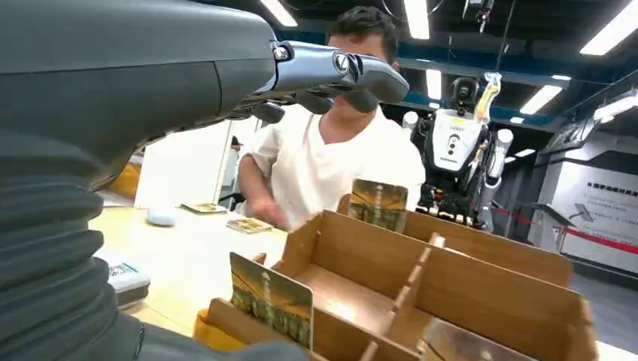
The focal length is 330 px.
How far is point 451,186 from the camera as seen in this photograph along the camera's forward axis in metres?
2.01

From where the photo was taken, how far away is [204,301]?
0.32m

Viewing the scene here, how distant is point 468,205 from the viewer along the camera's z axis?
200.4 cm

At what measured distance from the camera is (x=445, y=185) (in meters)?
2.01

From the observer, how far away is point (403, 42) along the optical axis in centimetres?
406.9

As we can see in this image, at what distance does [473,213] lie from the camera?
2.01 metres
